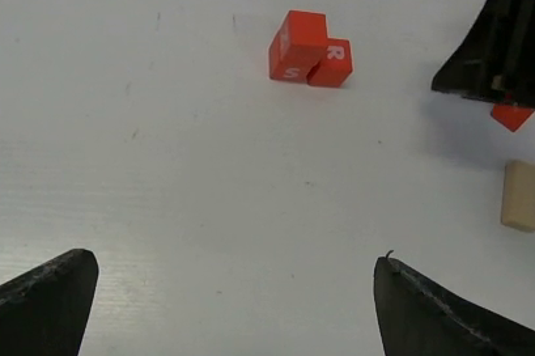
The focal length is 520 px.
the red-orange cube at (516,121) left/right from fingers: right by 9.8 inches
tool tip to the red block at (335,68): 11.9 inches
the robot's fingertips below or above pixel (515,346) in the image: above
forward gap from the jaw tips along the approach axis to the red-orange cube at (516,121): 11.2 inches
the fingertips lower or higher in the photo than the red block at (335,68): lower
